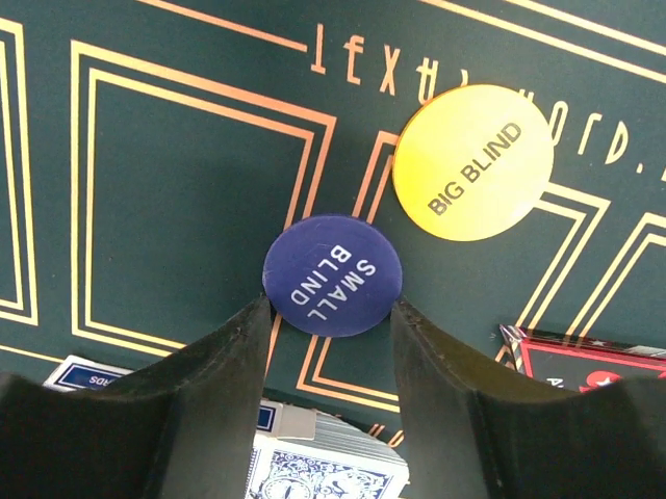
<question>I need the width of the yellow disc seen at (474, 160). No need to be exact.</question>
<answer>about 5 centimetres</answer>
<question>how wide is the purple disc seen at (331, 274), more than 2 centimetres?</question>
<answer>yes</answer>
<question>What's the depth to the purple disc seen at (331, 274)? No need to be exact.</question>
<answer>about 13 centimetres</answer>
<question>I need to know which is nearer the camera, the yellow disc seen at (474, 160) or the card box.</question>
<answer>the yellow disc</answer>
